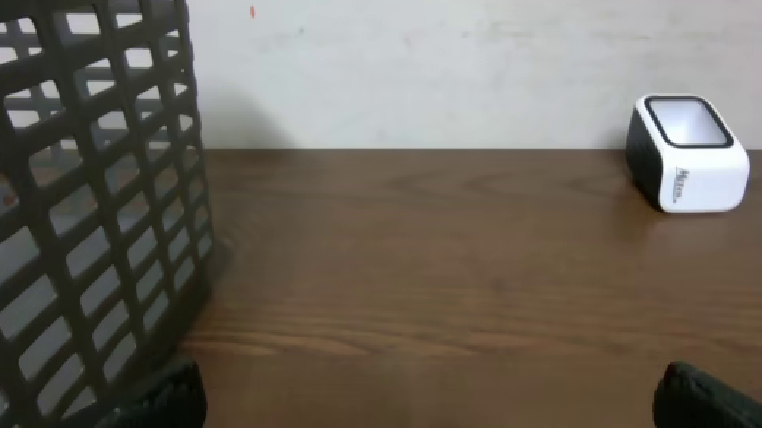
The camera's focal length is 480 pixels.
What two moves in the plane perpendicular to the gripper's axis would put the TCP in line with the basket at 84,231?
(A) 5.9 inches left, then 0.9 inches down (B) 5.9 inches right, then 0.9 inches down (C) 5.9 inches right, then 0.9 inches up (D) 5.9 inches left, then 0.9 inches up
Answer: (A) 5.9 inches left, then 0.9 inches down
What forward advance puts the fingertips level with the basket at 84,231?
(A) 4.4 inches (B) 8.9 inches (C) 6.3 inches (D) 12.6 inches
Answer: (A) 4.4 inches
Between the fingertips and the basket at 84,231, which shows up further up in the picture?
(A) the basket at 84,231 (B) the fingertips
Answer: (A) the basket at 84,231
